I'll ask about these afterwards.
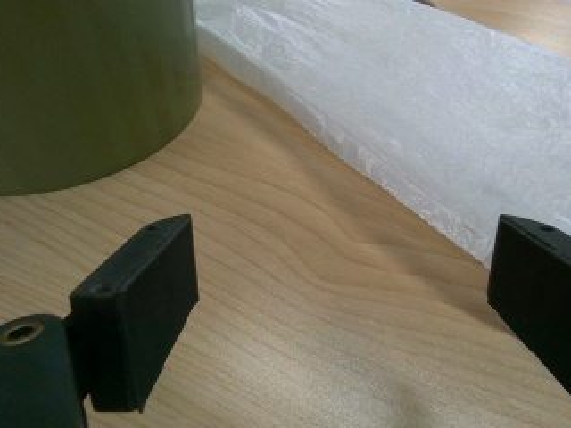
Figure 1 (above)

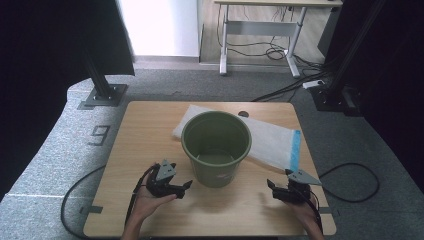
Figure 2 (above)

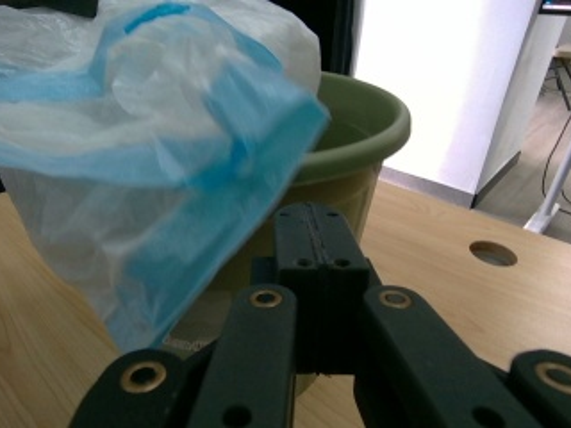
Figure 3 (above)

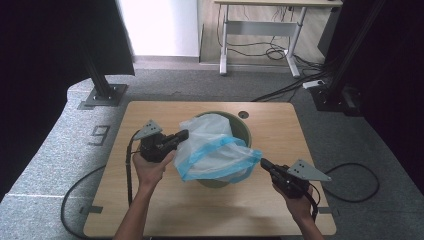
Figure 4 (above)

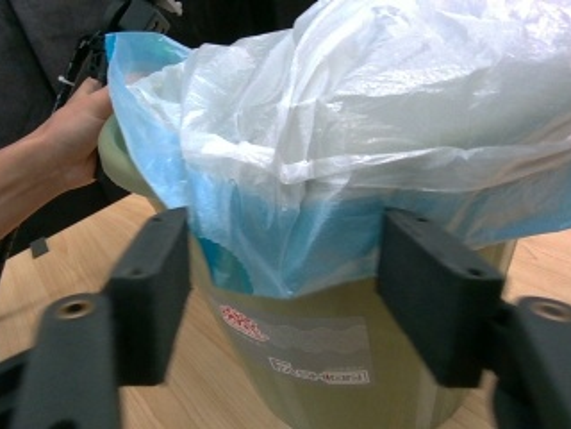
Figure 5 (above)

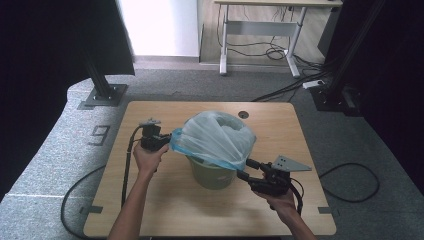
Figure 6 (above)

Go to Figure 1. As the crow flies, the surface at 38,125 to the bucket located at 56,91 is eighteen millimetres.
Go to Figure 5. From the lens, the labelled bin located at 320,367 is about one hundred seventy millimetres away.
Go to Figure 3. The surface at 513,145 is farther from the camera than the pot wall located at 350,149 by one thousand eight hundred forty-five millimetres.
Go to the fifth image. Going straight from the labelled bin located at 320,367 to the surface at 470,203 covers ninety-nine millimetres.
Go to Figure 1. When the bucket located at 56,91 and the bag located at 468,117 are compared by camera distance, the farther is the bag.
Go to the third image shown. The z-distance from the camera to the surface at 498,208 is one thousand seven hundred ninety-six millimetres.
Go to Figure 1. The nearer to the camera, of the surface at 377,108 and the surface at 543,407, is the surface at 543,407.
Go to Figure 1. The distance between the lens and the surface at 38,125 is one hundred seventy millimetres.
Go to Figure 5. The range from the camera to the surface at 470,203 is one hundred seven millimetres.
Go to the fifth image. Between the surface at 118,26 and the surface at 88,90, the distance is fifty-six millimetres.
